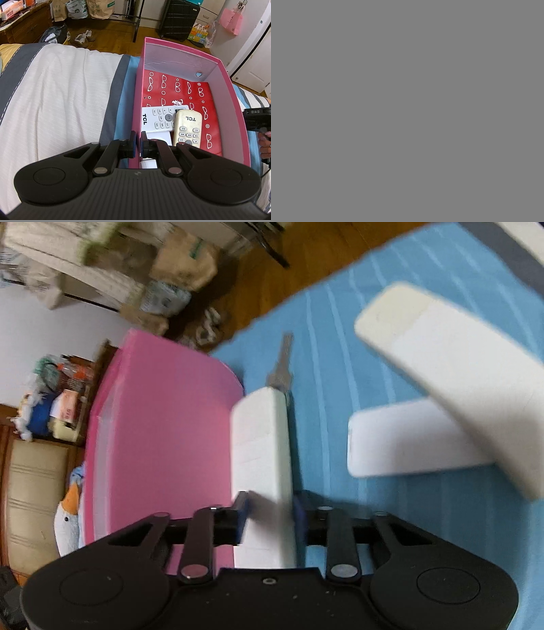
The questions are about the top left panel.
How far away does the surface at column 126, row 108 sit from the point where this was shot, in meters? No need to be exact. about 0.27 meters
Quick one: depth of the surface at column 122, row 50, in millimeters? about 1045 millimeters
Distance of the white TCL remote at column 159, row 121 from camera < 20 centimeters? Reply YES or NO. NO
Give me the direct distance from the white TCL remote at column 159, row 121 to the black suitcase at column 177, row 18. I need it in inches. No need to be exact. about 52 inches
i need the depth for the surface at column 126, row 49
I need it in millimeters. about 1061 millimeters
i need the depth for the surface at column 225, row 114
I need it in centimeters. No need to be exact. about 24 centimeters
